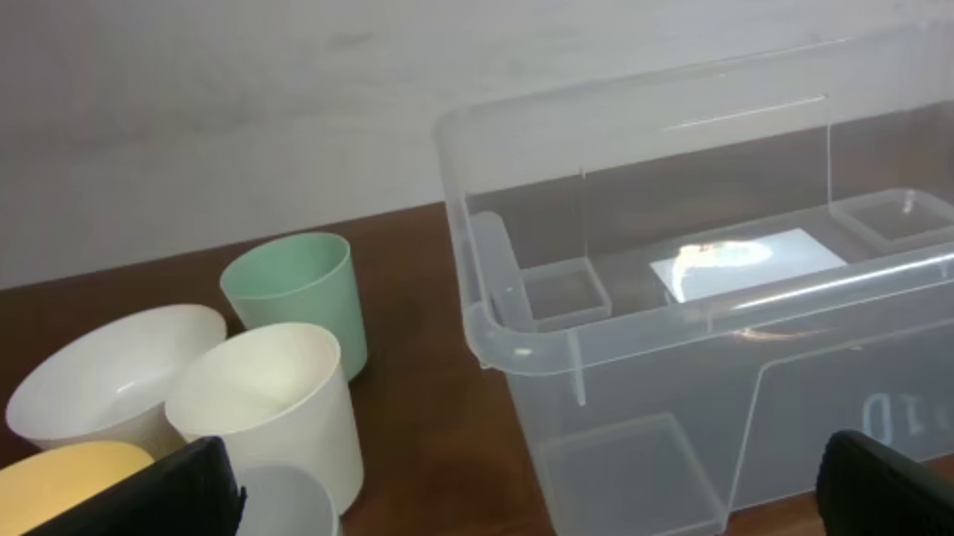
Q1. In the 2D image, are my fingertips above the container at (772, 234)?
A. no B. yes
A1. A

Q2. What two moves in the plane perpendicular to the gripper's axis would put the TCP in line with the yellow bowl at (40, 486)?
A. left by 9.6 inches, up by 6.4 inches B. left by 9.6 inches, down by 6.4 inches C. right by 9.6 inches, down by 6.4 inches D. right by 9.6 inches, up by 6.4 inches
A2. B

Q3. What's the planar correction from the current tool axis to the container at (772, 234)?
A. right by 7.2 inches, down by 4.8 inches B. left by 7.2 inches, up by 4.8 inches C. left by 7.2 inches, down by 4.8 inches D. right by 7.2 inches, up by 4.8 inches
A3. A

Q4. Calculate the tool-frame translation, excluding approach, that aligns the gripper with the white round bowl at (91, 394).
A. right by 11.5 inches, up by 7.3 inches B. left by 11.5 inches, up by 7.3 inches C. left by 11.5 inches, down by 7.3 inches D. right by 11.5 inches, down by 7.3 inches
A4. C

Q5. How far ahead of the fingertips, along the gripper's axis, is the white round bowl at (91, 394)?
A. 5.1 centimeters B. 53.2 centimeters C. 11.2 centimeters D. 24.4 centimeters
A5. D

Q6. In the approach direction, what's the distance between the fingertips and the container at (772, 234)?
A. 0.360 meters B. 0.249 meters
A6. A

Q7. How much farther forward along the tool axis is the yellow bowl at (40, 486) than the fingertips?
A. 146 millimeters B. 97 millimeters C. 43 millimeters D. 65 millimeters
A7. A

